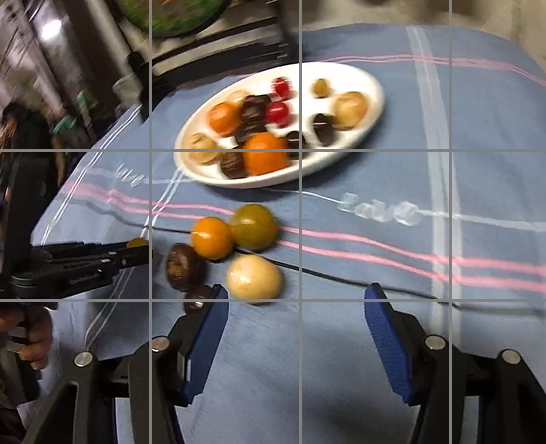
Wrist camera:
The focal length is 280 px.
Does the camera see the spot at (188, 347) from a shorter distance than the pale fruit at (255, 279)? yes
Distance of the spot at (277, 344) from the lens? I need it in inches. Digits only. 7.2
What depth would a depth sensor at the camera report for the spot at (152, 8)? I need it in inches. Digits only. 14.9
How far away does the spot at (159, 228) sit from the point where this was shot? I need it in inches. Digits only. 11.9
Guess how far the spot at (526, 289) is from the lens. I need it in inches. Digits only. 5.0
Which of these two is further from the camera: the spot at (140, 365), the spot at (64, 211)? spot at (64, 211)
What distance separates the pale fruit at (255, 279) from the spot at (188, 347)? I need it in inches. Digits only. 4.5
